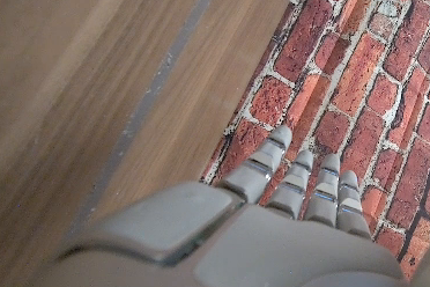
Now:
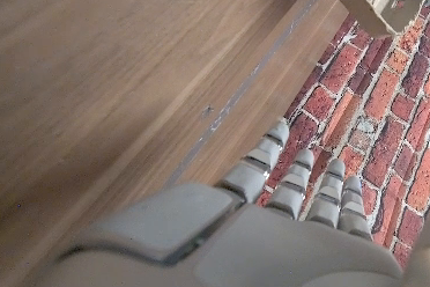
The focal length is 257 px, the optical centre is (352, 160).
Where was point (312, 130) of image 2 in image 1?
[327, 12]
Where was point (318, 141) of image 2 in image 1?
[334, 27]
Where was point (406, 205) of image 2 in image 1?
[428, 101]
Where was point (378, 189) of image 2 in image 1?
[399, 83]
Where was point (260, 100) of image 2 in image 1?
out of view
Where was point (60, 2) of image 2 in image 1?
out of view
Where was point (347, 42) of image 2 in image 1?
out of view
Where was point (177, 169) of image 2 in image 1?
[182, 32]
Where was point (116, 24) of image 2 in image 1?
out of view
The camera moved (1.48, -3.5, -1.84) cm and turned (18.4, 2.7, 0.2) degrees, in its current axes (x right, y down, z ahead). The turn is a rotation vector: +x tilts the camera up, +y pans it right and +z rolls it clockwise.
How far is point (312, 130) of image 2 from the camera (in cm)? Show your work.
Same point in image 1: (327, 12)
Lens distortion: small, but non-square pixels can throw off triangulation
Depth by eye: about 63.0 cm
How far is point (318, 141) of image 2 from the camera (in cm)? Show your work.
Same point in image 1: (334, 27)
Lens distortion: small, but non-square pixels can throw off triangulation
Depth by eye: about 62.7 cm
